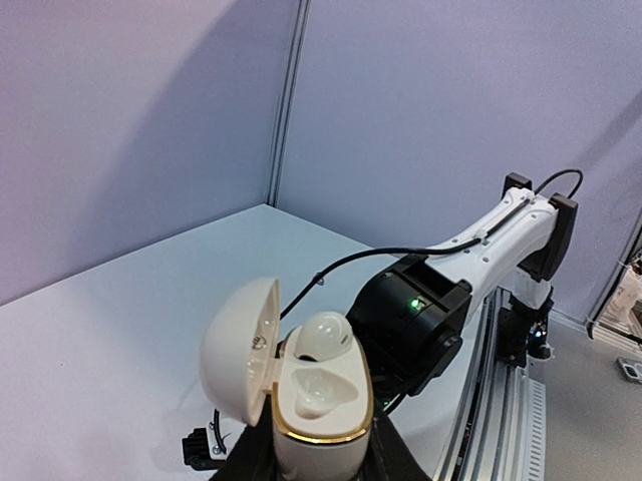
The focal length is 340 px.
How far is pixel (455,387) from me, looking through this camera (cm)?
About 49.4 cm from the camera.
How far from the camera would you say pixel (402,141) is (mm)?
It's roughly 849 mm from the lens.
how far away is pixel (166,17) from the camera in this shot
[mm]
Around 525 mm.
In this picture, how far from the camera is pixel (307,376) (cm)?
The depth is 7.1 cm.
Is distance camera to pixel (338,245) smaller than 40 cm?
No
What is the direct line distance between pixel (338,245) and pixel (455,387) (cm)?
About 49.1 cm apart.
